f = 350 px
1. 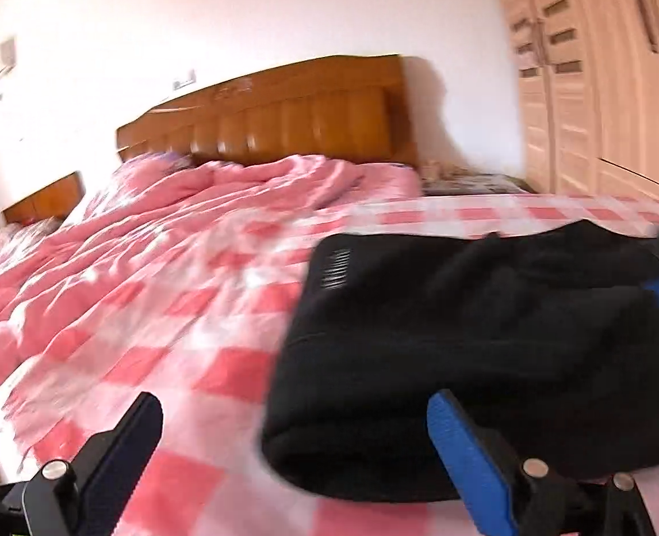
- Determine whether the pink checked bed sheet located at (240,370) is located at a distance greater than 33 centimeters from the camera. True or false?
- false
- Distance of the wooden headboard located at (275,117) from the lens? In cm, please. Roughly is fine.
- 167 centimeters
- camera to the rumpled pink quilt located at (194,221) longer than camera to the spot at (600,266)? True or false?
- true
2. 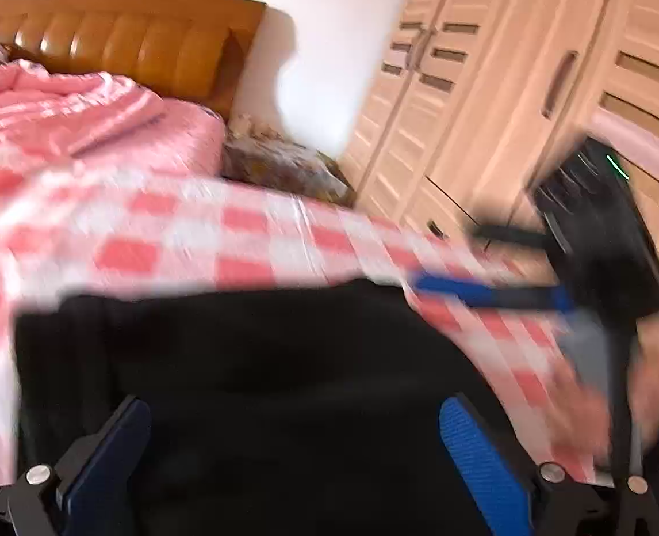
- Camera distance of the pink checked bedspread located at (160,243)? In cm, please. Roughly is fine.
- 32 centimeters
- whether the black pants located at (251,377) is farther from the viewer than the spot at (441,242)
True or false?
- false
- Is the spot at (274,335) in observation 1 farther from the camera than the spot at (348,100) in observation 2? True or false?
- false
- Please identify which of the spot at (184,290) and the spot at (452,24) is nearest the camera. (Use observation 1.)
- the spot at (184,290)
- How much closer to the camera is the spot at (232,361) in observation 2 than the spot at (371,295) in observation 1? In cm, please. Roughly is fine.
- 4 centimeters
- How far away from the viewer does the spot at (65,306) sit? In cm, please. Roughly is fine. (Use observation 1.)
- 45 centimeters
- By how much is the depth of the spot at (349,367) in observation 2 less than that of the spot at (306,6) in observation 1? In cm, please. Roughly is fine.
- 130 centimeters
